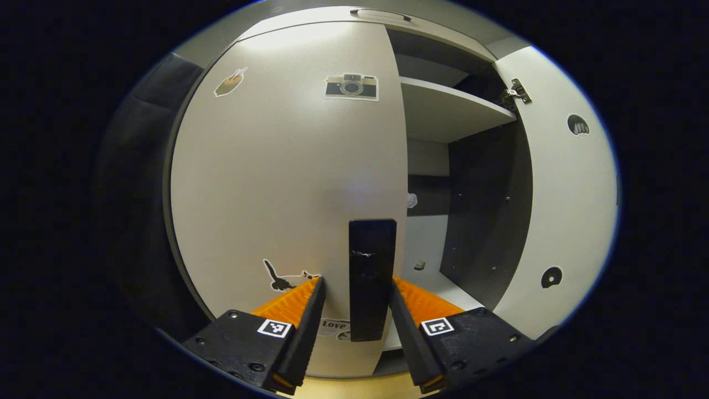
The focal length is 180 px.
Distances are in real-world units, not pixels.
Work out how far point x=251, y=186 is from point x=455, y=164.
17.5 in

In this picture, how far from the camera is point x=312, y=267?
5.5 in

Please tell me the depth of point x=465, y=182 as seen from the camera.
14.2 in

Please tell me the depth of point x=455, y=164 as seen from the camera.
15.5 in

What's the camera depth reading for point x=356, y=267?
4.1 in

